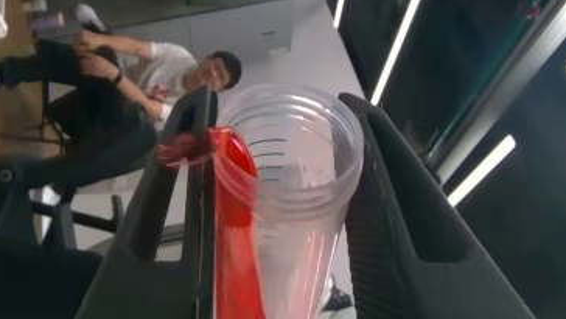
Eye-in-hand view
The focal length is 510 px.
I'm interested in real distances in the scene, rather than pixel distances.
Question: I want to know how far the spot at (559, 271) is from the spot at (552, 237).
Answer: 30.6cm

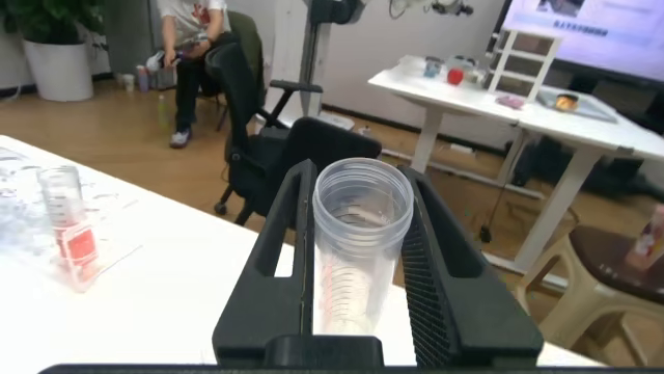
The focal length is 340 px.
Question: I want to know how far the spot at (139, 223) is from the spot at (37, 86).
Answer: 288.5cm

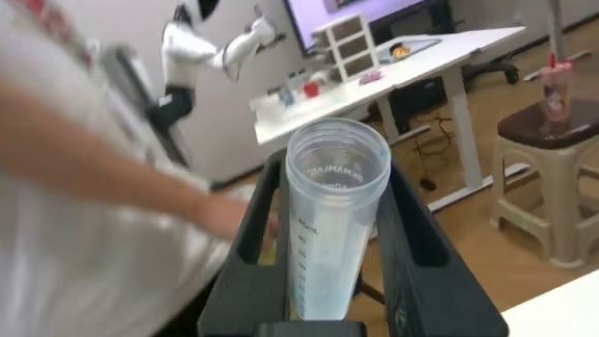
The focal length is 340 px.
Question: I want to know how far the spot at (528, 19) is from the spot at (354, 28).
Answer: 247.4cm

